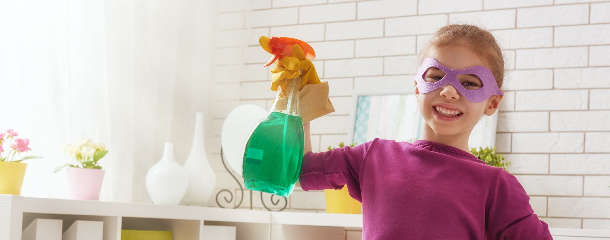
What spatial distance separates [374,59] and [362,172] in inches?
65.3

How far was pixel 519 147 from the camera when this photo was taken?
8.05 ft

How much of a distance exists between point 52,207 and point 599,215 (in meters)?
2.04

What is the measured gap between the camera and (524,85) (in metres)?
2.48

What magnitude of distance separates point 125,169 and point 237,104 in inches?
35.8

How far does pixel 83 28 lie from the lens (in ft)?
6.39

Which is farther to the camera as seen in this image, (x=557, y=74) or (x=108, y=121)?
(x=557, y=74)

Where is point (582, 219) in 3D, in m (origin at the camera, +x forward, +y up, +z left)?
(2.33, -0.41, -1.14)

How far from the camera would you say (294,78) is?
1.08 m

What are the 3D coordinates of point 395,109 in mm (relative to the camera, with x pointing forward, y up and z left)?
(2605, 51, -417)

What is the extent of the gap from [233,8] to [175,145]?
0.83m

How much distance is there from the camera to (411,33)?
2.68m

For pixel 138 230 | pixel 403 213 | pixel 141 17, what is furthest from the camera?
pixel 141 17

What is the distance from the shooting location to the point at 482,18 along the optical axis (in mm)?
2568

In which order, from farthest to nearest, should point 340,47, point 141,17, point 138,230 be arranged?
point 340,47 > point 141,17 > point 138,230

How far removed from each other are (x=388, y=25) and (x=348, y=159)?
1.70 metres

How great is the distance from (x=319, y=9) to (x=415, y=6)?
0.48 m

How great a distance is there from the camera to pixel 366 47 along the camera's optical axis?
9.02ft

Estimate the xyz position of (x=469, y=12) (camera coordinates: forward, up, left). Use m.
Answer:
(2.60, 0.49, -0.76)

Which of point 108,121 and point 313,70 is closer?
point 313,70

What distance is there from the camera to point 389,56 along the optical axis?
8.85 ft

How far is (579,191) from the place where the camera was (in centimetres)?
235

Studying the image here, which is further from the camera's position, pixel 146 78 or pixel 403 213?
pixel 146 78
